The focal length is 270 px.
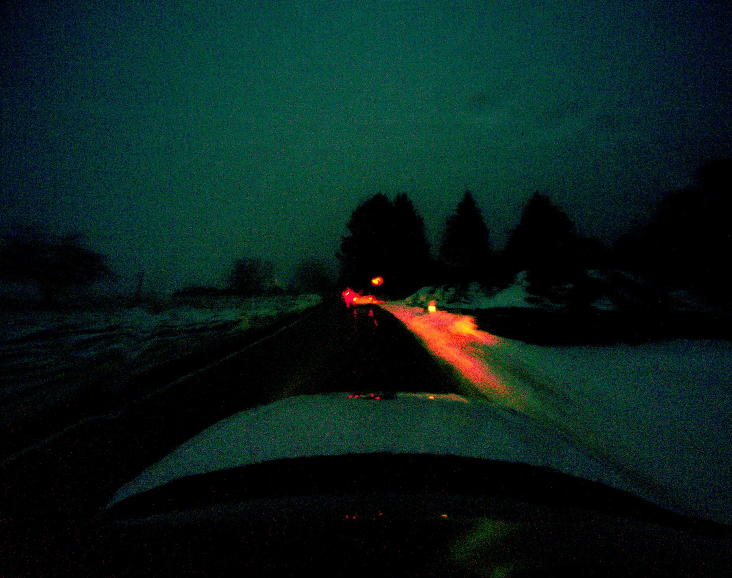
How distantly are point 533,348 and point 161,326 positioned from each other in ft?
44.4

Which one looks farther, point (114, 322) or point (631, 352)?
point (114, 322)

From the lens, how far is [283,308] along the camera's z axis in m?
20.2

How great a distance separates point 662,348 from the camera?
293 inches

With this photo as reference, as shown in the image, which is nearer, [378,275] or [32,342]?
[32,342]

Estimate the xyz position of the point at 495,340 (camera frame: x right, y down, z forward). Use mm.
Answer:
(3220, 1355, 7090)

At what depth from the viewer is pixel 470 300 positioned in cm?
2061

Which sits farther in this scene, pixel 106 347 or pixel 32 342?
pixel 32 342

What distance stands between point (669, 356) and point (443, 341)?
557 centimetres

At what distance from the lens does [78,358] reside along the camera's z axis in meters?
6.12

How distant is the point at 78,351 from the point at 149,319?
819cm

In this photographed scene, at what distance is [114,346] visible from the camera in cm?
774

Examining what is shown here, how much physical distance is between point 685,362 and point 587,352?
1807mm

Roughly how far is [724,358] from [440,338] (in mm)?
6689

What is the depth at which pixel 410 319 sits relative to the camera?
11034mm

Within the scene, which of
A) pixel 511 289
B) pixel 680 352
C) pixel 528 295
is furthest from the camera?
pixel 511 289

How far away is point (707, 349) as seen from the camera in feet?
24.3

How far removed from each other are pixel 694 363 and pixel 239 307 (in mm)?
12424

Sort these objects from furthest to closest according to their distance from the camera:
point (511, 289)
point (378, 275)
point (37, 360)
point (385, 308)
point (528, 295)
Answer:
1. point (378, 275)
2. point (385, 308)
3. point (511, 289)
4. point (528, 295)
5. point (37, 360)

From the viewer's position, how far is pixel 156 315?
1644 cm

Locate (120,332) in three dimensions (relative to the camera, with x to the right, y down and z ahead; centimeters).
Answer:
(-950, 167, 1037)

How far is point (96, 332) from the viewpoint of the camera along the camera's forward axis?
33.0 ft

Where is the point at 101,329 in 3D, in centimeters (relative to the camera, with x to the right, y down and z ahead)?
(-1041, 161, 1057)
